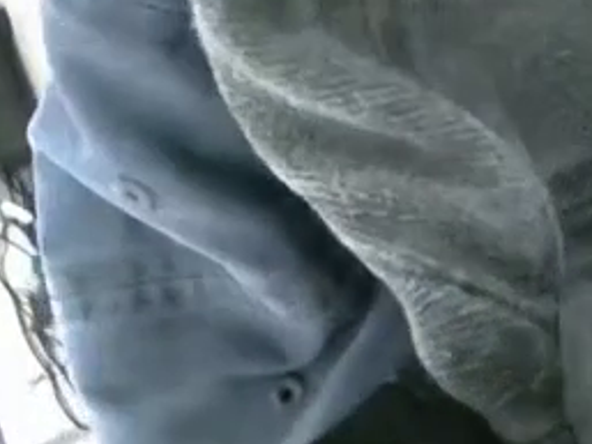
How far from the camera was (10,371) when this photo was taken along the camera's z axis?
2707mm

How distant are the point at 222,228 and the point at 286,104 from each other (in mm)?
61

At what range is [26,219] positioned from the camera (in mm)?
2431

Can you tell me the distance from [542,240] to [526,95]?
0.097 ft

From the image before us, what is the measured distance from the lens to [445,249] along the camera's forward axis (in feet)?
0.26

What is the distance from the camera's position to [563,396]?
0.08 meters

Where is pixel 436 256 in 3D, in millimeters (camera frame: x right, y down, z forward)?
(15, 4, 79)

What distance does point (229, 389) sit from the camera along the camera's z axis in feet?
0.54

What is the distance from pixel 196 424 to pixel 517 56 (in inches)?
4.15

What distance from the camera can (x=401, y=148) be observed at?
8.1cm

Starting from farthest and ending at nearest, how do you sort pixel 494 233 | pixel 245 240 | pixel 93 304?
pixel 93 304
pixel 245 240
pixel 494 233

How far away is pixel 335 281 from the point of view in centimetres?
15.0

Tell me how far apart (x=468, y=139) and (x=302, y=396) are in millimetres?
97

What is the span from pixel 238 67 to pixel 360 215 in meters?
0.02

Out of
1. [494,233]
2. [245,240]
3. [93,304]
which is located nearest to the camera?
[494,233]

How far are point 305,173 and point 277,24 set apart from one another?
0.02 m

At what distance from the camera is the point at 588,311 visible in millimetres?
82

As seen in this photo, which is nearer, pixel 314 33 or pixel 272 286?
pixel 314 33

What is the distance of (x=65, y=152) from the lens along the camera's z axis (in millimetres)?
155

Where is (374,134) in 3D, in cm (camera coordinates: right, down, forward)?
(0.9, -1.0, 8.1)

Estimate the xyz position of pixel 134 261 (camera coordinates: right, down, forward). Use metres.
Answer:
(-0.031, 0.008, 0.165)

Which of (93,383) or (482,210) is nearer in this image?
(482,210)

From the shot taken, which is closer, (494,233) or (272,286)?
(494,233)
